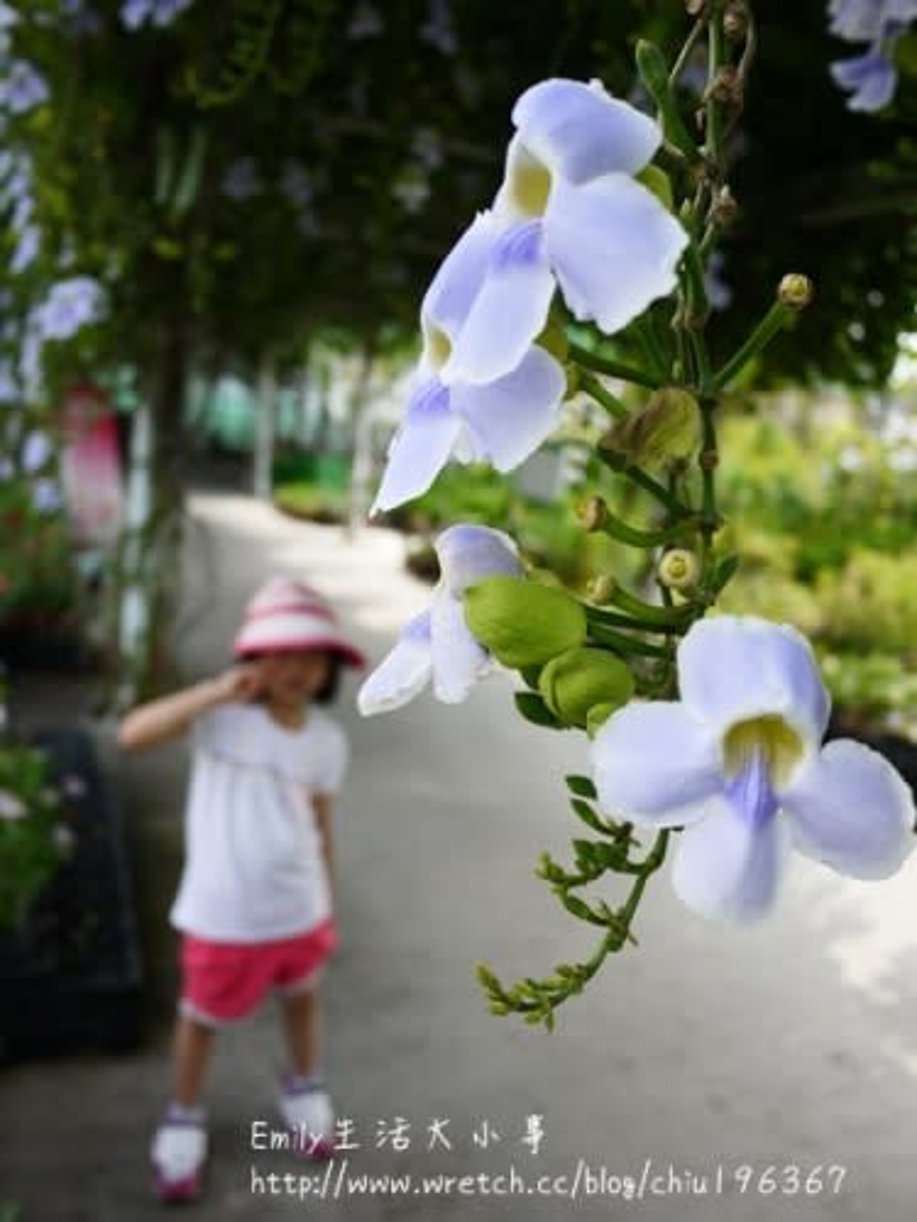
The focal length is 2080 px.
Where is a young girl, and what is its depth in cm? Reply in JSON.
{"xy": [255, 856], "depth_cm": 332.2}
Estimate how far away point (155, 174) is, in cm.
372.3
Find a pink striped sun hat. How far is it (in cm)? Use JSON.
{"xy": [292, 624], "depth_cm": 323.3}
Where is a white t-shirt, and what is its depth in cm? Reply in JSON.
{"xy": [257, 824], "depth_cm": 335.9}
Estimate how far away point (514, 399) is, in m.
1.438
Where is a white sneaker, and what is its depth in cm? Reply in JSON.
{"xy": [179, 1157], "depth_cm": 324.4}
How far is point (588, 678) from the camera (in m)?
1.479
